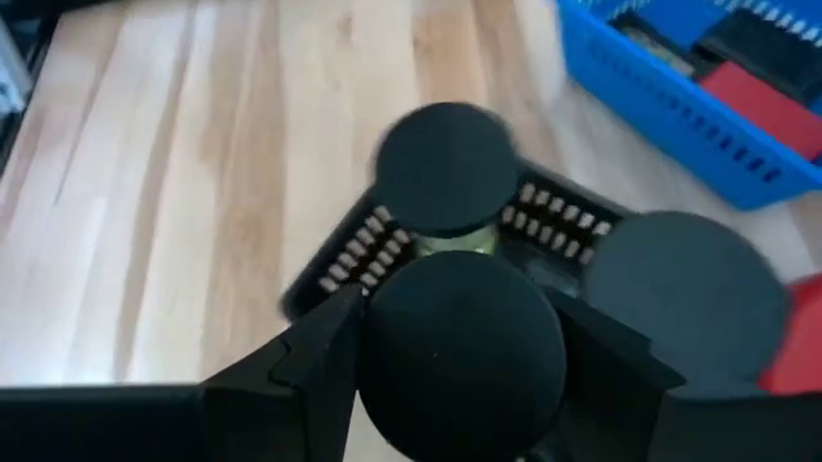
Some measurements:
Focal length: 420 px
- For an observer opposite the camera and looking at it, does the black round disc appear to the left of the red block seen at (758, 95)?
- no
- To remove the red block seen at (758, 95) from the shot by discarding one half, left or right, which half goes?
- right
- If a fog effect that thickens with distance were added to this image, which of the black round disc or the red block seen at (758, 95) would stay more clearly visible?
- the black round disc
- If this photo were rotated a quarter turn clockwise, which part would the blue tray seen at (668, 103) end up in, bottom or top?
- bottom
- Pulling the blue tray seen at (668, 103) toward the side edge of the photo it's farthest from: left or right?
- left
